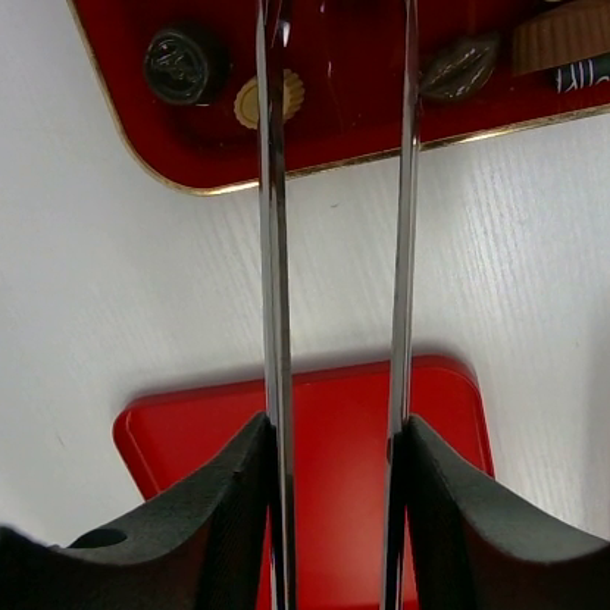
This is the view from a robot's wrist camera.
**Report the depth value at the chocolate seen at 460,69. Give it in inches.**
around 7.5 in

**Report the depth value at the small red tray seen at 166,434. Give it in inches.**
around 11.9 in

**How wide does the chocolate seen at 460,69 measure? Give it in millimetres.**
around 17 mm

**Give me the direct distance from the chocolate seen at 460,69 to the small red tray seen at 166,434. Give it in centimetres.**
around 22.0 cm

